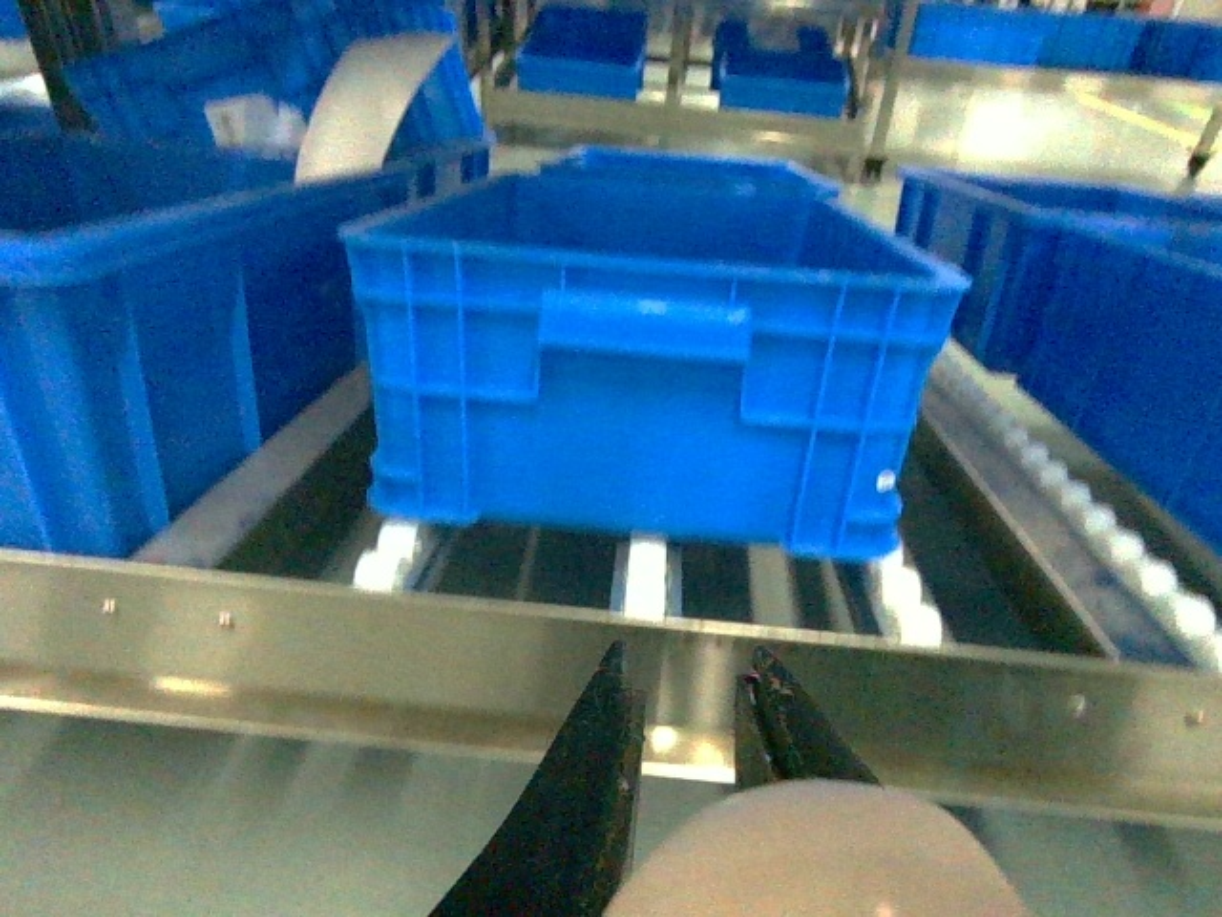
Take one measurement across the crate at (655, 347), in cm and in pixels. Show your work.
Actual span: about 29.1 cm
Edges: (361, 321), (926, 372)
Span in the image = sqrt((926 - 361)^2 + (372 - 321)^2) = 567 px
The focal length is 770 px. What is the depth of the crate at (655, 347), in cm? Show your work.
Depth = focal length * actual span / span in the image = 770 * 29.1 / 567 = 39.5 cm
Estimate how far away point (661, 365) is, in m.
0.390
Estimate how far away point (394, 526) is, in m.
0.451
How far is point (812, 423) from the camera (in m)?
0.399
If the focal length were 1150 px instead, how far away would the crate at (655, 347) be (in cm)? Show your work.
Depth = focal length * actual span / span in the image = 1150 * 29.1 / 567 = 59.0 cm
